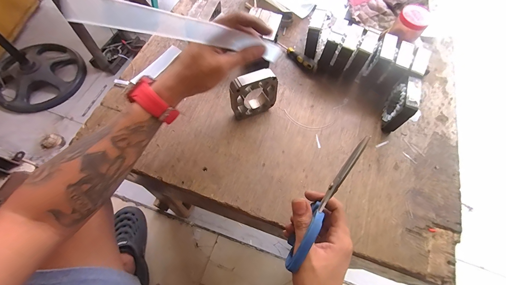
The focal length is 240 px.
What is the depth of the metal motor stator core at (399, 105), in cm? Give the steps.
Endpoints: (416, 78), (387, 133)
Physical size: about 11.0 cm
Apparent size = sqrt((416 - 387)^2 + (133 - 78)^2) = 62 px
Depth = focal length * physical size / apparent size = 240 * 11.0 / 62 = 42.6 cm
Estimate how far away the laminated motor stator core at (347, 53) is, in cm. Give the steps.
Endpoints: (358, 25), (333, 77)
Physical size: about 11.3 cm
Apparent size = sqrt((358 - 333)^2 + (77 - 25)^2) = 58 px
Depth = focal length * physical size / apparent size = 240 * 11.3 / 58 = 46.8 cm
